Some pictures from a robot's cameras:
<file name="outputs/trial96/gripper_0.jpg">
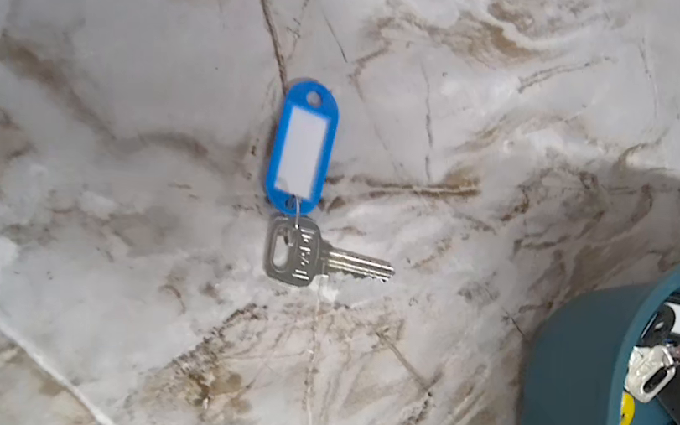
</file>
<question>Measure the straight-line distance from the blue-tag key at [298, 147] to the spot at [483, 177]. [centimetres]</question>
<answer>approximately 8.3 cm</answer>
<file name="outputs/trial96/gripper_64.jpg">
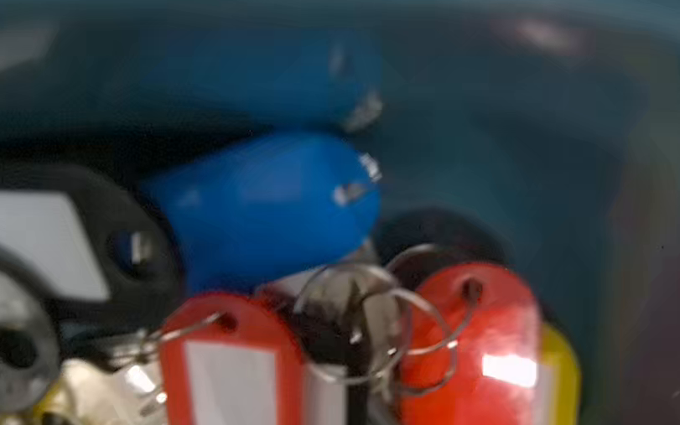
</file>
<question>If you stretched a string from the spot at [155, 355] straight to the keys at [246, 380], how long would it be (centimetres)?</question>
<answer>approximately 1.4 cm</answer>
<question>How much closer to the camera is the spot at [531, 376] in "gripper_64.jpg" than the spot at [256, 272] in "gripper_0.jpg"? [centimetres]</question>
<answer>12.9 cm</answer>
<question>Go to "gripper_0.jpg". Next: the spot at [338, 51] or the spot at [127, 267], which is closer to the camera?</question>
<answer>the spot at [127, 267]</answer>
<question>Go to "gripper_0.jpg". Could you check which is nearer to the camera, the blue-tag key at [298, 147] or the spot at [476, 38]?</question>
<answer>the blue-tag key at [298, 147]</answer>
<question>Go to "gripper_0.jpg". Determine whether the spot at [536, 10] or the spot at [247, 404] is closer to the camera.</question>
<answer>the spot at [247, 404]</answer>
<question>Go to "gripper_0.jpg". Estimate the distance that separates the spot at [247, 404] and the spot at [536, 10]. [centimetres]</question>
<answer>approximately 20.0 cm</answer>
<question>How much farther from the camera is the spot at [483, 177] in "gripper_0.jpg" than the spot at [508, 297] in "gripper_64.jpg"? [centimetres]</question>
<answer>16.8 cm</answer>
